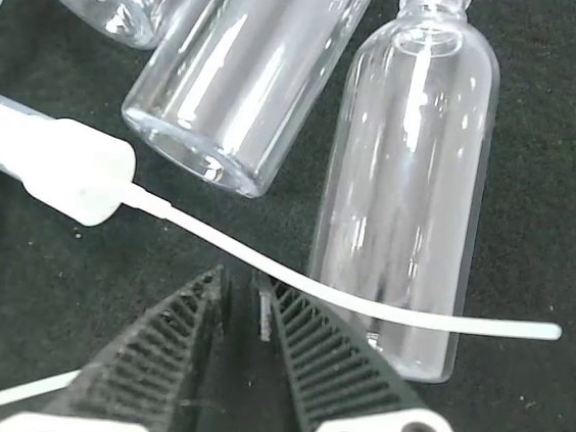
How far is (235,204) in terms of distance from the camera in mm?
150

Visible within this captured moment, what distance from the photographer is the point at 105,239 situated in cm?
15.8

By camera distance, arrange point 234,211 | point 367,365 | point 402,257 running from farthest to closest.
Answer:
point 234,211 > point 402,257 > point 367,365

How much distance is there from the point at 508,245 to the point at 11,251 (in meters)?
0.167

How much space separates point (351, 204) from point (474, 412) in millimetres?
81

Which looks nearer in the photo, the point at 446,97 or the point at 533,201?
the point at 446,97

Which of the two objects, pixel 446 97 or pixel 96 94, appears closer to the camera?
pixel 446 97

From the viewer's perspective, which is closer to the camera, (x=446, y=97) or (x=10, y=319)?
(x=446, y=97)

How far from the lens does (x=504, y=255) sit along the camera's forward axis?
160 mm

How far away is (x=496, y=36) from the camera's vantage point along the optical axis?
0.167m

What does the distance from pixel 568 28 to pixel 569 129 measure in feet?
0.126

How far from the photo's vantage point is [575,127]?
17.2 centimetres

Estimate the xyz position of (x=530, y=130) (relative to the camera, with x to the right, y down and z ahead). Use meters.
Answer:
(0.084, -0.030, 0.167)

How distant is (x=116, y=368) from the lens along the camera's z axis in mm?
92

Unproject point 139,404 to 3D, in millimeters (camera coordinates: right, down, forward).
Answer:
(-28, 35, 85)

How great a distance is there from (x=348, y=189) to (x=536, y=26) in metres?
0.102

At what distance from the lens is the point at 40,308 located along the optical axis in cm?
15.3

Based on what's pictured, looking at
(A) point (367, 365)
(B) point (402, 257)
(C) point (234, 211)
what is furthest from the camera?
(C) point (234, 211)

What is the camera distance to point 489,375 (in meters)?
0.154

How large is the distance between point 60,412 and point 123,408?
0.011 meters

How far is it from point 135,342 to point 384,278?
0.066 meters

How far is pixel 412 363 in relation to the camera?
0.123 m

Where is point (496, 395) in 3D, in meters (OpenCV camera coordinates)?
(0.068, 0.059, 0.154)
